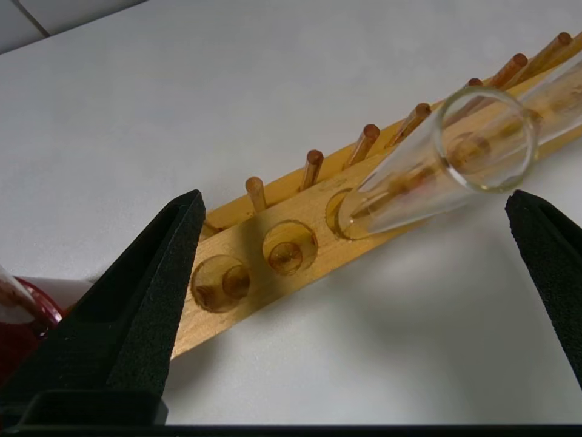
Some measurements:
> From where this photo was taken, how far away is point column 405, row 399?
9.0 inches
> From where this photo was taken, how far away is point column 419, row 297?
9.4 inches
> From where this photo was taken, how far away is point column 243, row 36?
10.7 inches
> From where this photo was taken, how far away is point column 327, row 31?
10.8 inches
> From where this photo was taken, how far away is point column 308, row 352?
9.2 inches
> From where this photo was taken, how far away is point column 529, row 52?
10.7 inches
